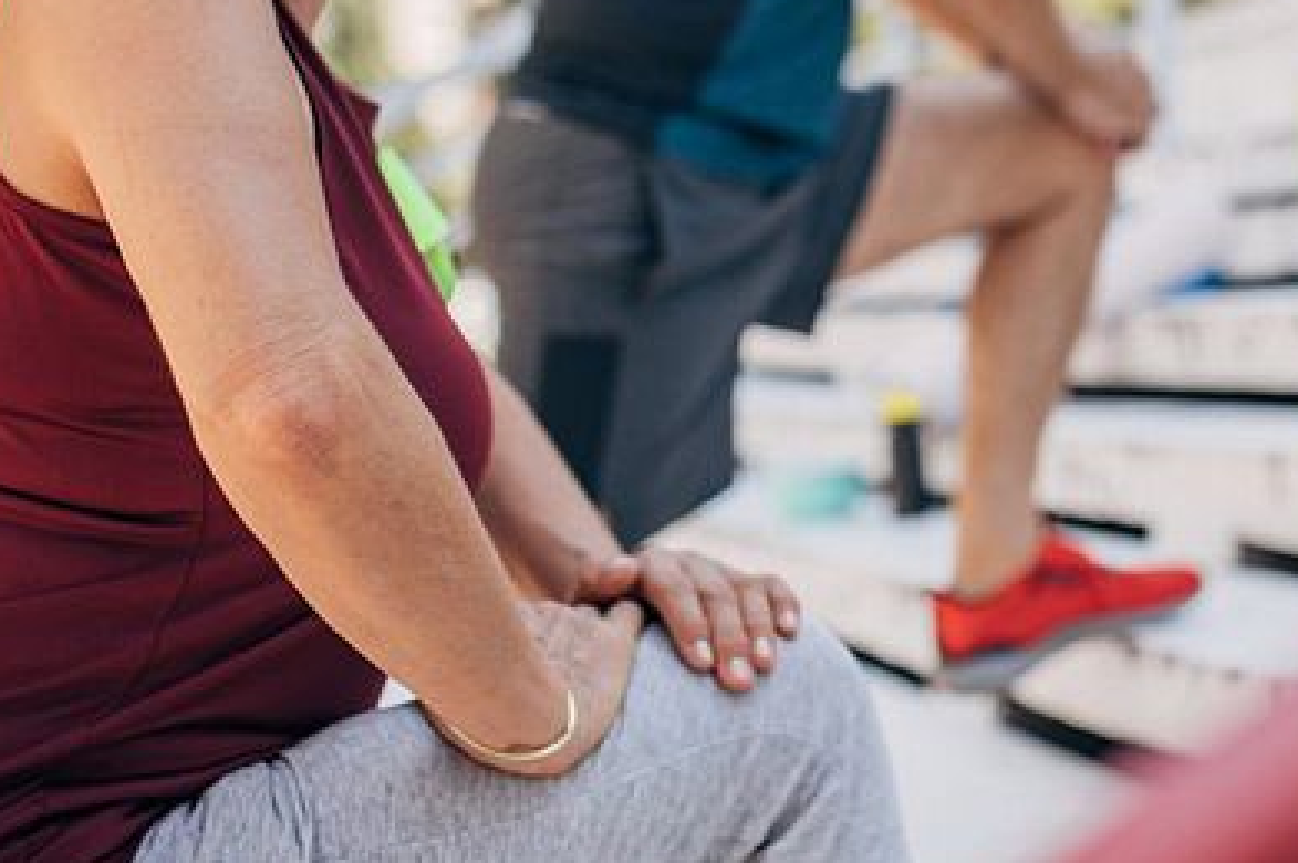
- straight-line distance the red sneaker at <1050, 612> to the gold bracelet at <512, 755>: 97.5 cm.
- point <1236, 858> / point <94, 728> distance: 66.6 cm.
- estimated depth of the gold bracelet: 114.6 cm.
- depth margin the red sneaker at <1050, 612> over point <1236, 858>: 137.7 cm.
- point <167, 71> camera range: 105.2 cm.
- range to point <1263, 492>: 227.4 cm.
